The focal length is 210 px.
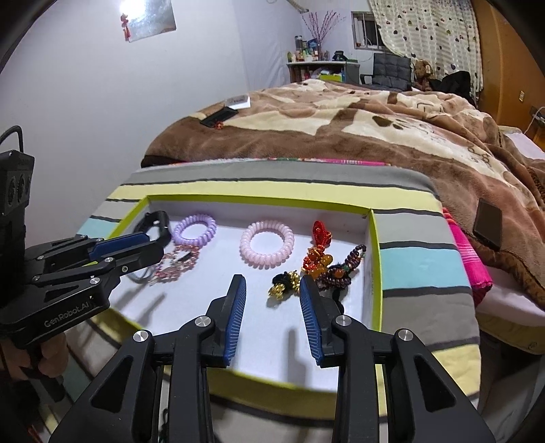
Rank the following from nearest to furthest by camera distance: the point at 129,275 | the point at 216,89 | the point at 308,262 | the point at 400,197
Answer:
1. the point at 308,262
2. the point at 129,275
3. the point at 400,197
4. the point at 216,89

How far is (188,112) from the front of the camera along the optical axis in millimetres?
1388

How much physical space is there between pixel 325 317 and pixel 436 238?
0.178 m

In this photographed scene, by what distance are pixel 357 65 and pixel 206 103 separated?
5.720 feet

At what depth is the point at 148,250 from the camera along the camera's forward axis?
0.467 feet

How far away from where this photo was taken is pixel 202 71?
50.53 inches

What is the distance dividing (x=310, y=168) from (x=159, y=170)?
302mm

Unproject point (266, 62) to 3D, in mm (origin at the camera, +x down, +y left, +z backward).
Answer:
(-1739, 44, -1693)

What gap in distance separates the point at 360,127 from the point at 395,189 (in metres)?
0.448

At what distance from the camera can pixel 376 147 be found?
1.513 feet

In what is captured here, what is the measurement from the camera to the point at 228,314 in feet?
0.275

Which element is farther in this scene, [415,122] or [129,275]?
[415,122]

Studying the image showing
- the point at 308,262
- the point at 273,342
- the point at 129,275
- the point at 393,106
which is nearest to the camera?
the point at 273,342

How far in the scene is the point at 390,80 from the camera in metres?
1.507

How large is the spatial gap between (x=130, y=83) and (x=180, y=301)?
1560 millimetres

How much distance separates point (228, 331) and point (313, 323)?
3.6cm

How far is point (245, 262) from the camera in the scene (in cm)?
18.8

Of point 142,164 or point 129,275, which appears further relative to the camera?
point 142,164

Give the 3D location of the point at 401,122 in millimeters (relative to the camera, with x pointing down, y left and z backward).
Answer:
(-379, -466, -570)

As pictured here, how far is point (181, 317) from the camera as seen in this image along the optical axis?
0.154 meters

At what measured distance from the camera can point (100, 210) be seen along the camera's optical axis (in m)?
0.314

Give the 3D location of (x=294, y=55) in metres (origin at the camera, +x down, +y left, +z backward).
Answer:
(-2.061, -0.273, -1.843)
